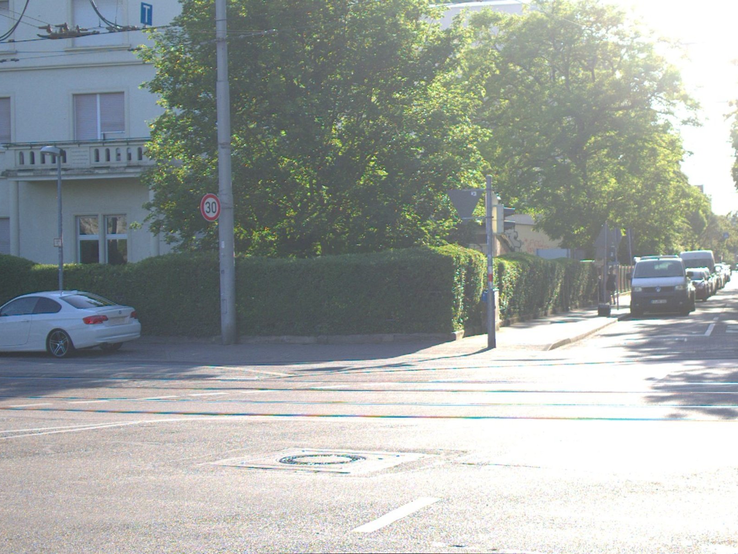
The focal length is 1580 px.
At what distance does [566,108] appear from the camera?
6979cm

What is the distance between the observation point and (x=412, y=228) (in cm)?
3854

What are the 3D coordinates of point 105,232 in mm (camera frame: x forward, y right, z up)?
(57226, -9518, 1584)

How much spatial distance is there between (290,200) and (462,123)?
5558 mm

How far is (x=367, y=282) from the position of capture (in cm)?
3377

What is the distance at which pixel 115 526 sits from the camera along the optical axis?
8985 millimetres

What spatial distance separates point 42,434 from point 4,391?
6457 millimetres

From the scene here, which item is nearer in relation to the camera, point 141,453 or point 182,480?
point 182,480

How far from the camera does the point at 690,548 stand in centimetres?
830

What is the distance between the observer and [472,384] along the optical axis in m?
21.2

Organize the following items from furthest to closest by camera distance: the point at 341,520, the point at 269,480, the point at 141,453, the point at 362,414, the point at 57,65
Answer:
1. the point at 57,65
2. the point at 362,414
3. the point at 141,453
4. the point at 269,480
5. the point at 341,520

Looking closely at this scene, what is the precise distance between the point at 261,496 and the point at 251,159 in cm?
2783

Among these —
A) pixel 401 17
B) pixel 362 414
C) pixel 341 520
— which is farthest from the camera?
pixel 401 17

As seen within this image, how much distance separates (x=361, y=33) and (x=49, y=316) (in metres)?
11.0

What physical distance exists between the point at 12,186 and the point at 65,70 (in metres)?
4.64

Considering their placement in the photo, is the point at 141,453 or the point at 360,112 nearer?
the point at 141,453

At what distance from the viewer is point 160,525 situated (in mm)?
9005

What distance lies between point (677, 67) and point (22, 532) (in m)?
65.4

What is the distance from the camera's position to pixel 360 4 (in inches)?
1589

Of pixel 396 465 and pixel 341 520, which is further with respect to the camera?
pixel 396 465

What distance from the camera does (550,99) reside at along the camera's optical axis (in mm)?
71820

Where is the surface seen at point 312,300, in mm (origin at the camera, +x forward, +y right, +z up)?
(33966, -1208, -493)

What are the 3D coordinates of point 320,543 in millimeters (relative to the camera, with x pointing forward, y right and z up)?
(8364, -255, -1398)
